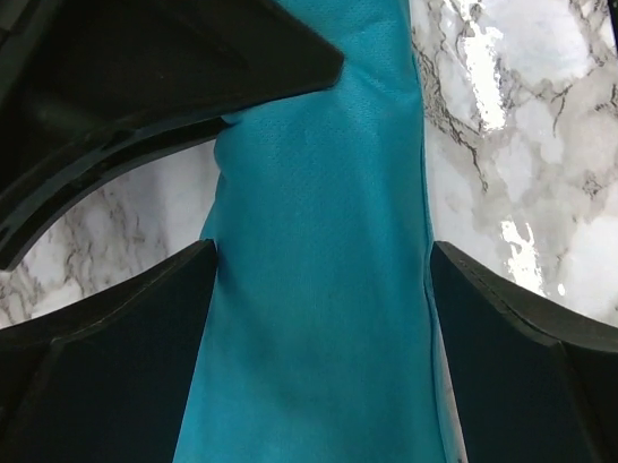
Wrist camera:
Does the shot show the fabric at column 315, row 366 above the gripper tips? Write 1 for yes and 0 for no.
0

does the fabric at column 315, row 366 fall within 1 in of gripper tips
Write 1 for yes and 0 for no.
0

